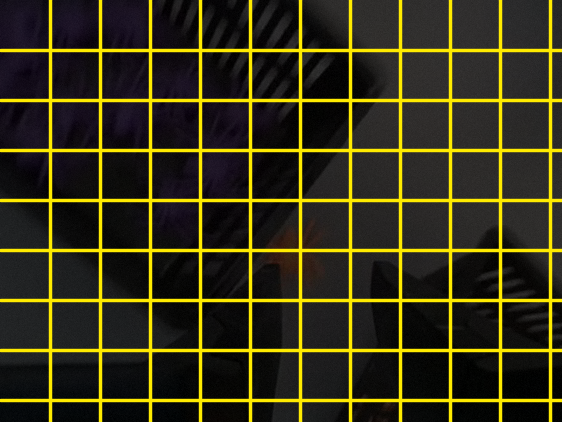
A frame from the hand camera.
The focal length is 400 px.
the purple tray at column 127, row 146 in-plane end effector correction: 7.5 cm left and 2.7 cm up.
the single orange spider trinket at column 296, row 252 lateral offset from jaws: 0.6 cm left.
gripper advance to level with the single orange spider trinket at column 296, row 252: 6.8 cm.
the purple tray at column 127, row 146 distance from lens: 16.1 cm.
